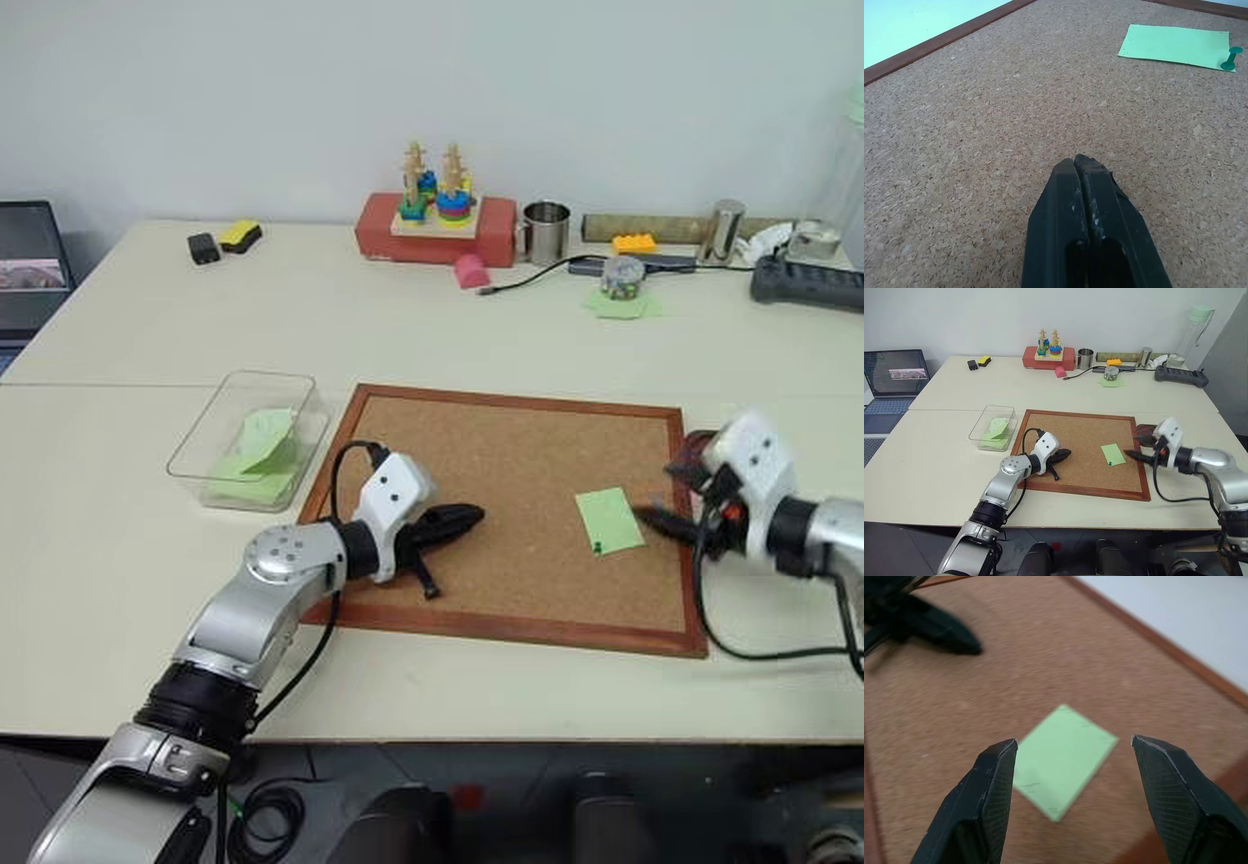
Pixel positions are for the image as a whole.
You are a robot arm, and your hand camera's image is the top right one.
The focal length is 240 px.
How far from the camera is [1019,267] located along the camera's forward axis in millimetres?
84

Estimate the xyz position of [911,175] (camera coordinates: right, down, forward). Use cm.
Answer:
(-6.9, 1.4, 11.1)

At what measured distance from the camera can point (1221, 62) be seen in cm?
15.3

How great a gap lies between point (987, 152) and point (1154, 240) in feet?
0.270

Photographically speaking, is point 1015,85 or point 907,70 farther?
point 907,70

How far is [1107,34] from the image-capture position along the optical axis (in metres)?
0.184

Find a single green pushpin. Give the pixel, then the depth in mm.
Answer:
(1231, 59), 144 mm

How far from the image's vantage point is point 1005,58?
0.558ft

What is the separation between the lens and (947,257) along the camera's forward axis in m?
0.087

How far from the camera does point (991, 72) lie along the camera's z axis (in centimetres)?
16.0

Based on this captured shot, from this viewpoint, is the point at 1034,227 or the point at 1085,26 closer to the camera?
the point at 1034,227

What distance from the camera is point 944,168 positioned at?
0.112 meters

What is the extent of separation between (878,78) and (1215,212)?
0.215 metres

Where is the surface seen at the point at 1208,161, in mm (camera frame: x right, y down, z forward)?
(69, 8, 106)

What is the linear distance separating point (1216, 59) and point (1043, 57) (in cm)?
11.6

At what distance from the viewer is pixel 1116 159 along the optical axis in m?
0.110

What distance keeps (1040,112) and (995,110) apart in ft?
0.088
